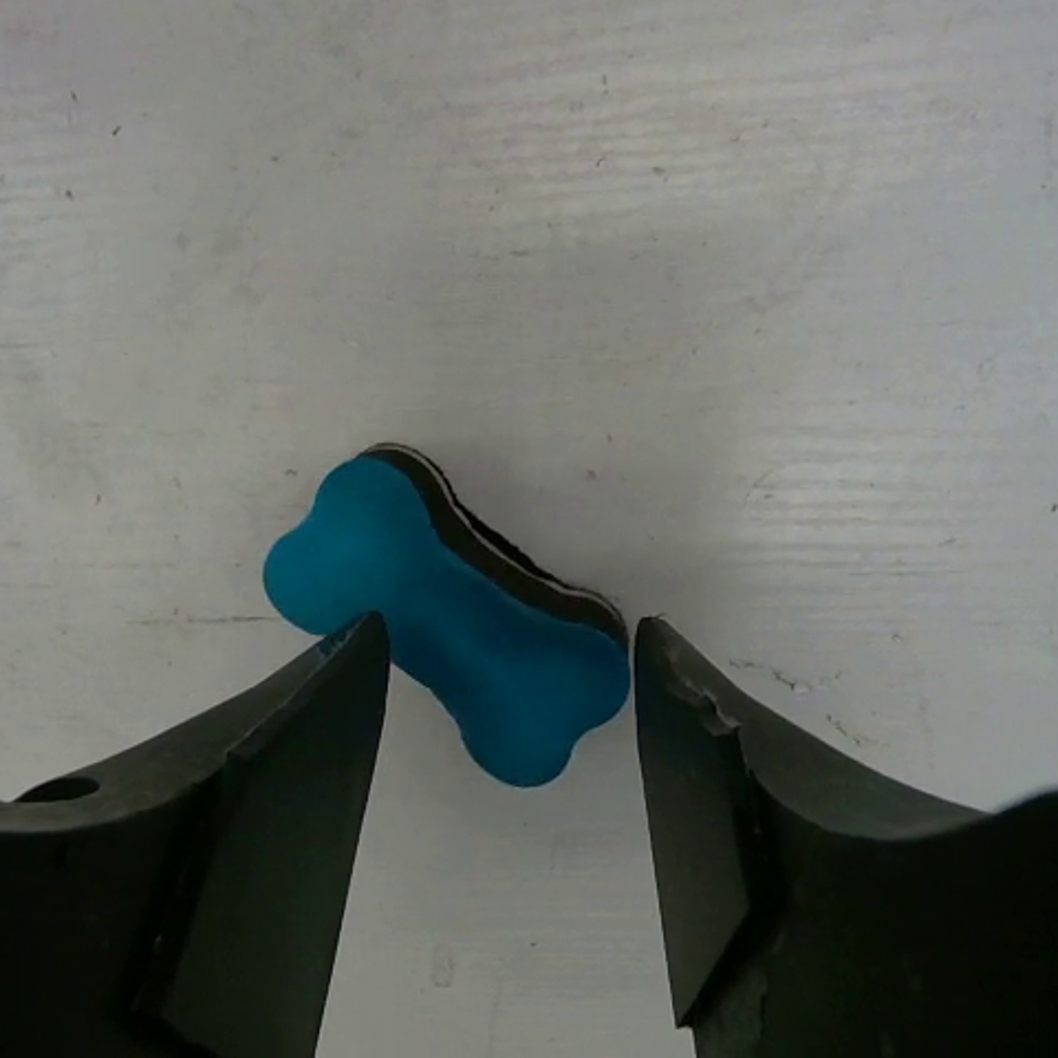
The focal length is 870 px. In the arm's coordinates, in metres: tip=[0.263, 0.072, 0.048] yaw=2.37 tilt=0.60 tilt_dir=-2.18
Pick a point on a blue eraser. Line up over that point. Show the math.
Blue eraser: at (516, 649)
Spot straight below the gripper: (523, 599)
Gap right in the picture ~ -0.001 m
Gap up in the picture ~ -0.009 m
Picture right, in the arm's axes = (cos(yaw), sin(yaw)) = (cos(2.37), sin(2.37)) = (-0.717, 0.697)
Picture up, in the arm's axes = (-sin(yaw), cos(yaw)) = (-0.697, -0.717)
Move = gap right * picture right + gap up * picture up = -0.001 * (-0.717, 0.697) + (-0.009) * (-0.697, -0.717) = (0.007, 0.006) m
Goal = tip + move = (0.263, 0.072) + (0.007, 0.006) = (0.270, 0.078) m
Length of the move = sqrt(0.007**2 + 0.006**2) = 0.009 m
Lined up already (within 0.02 m)? 0.009 < 0.02, so yes
